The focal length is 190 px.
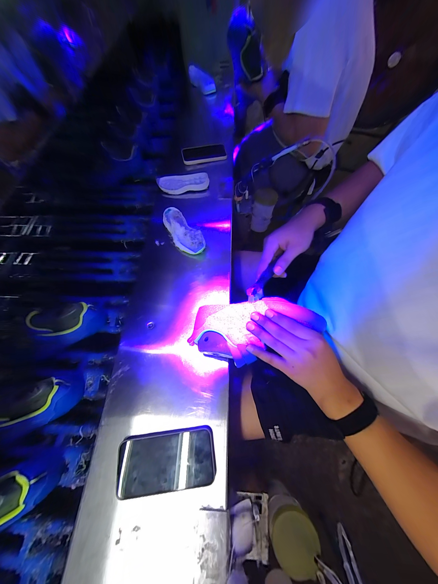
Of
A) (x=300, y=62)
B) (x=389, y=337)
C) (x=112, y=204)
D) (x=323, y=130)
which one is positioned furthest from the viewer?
(x=112, y=204)

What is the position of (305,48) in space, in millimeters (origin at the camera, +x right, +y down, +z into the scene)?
(195, -552, 420)

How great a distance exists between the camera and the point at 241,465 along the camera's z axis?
33.24 inches

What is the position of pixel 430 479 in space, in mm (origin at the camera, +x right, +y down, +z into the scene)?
(253, 224, 222)

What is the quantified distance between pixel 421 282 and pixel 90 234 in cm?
76.0

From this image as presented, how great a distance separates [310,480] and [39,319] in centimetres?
125.2

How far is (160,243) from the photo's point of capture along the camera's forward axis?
51.8 cm

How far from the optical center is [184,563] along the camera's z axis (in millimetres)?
278

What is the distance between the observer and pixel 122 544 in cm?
28.8

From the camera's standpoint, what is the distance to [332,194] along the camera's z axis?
368mm

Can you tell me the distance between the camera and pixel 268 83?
0.603 meters

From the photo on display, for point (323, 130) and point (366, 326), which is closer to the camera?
point (366, 326)

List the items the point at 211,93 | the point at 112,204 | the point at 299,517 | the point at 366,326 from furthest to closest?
the point at 211,93 → the point at 112,204 → the point at 299,517 → the point at 366,326

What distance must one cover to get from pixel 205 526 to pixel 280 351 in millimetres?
299

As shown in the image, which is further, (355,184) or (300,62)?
(300,62)

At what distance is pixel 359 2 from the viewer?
0.407m

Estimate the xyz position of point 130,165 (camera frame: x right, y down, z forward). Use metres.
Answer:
(-0.322, -0.460, 0.676)

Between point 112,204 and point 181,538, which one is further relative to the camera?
point 112,204

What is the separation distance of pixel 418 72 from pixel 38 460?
2332 millimetres

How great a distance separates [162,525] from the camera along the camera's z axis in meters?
0.296

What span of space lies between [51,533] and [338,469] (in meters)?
1.119

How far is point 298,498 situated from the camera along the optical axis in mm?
836

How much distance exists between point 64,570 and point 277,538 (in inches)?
13.23
